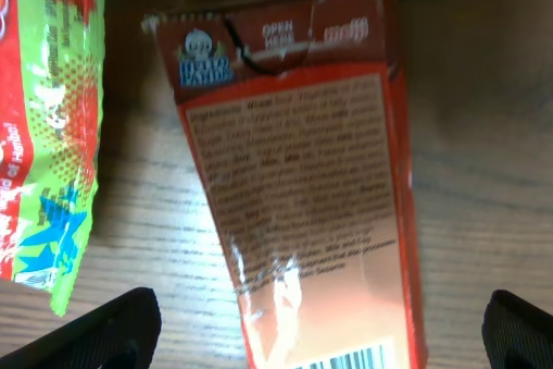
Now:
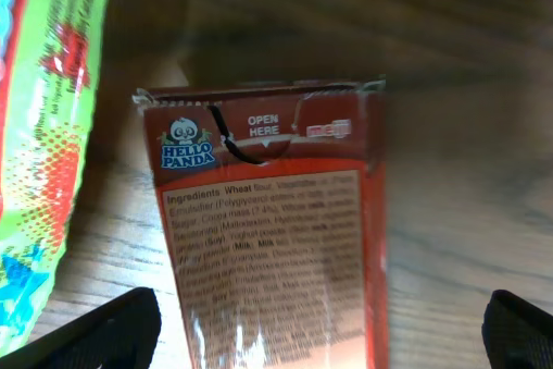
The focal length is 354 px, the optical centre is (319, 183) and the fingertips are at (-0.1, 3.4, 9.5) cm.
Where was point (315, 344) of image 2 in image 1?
[350, 254]
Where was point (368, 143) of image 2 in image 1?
[387, 44]
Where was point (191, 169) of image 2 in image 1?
[211, 84]
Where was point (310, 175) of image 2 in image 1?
[331, 83]
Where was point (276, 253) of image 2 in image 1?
[303, 167]
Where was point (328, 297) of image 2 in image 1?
[358, 208]
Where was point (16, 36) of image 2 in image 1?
out of view
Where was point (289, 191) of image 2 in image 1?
[311, 101]
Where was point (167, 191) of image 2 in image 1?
[190, 108]
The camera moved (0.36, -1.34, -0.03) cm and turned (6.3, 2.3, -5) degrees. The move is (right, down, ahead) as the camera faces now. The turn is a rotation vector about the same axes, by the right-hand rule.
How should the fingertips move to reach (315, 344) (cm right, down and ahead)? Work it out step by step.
In image 1: (350, 254)
Lens distortion: small
Corrected for the turn = (350, 254) rotated by (-6.3, -2.3, 5) degrees = (328, 297)
Shift in y = 297 - 344 = -47 px
Pixels from centre = 297 - 183 = 114 px
Depth = (focal length * move down - pixels from centre * move ahead) / shift = (354 * (-1.34) - 114 * (-0.03)) / (-47) = (-474.36 - (-3.42)) / (-47) = -470.94 / (-47) = 10.0 cm
Right of the camera = (x - centre x) * depth / focal length = (315 - 319) * 10.0 / 354 = -0.1 cm
Down from the camera = (y - centre y) * depth / focal length = (344 - 183) * 10.0 / 354 = 4.5 cm
Offset = (right, down, depth) - fingertips = (-0.1, 4.5, 10.0) - (-0.1, 3.4, 9.5) = (0.0, 1.1, 0.5) cm
Is that point where the fingertips would close? maybe
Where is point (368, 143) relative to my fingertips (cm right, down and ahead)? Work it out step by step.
In image 1: (387, 44)
Lens distortion: small
Corrected for the turn = (387, 44) rotated by (-6.3, -2.3, 5) degrees = (380, 94)
Shift in y = 94 - 143 = -49 px
Pixels from centre = 94 - 183 = -89 px
Depth = (focal length * move down - pixels from centre * move ahead) / shift = (354 * (-1.34) - (-89) * (-0.03)) / (-49) = (-474.36 - 2.67) / (-49) = -477.03 / (-49) = 9.7 cm
Right of the camera = (x - centre x) * depth / focal length = (368 - 319) * 9.7 / 354 = 1.3 cm
Down from the camera = (y - centre y) * depth / focal length = (143 - 183) * 9.7 / 354 = -1.1 cm
Offset = (right, down, depth) - fingertips = (1.3, -1.1, 9.7) - (-0.1, 3.4, 9.5) = (1.4, -4.5, 0.2) cm
Is that point where the fingertips would close? no
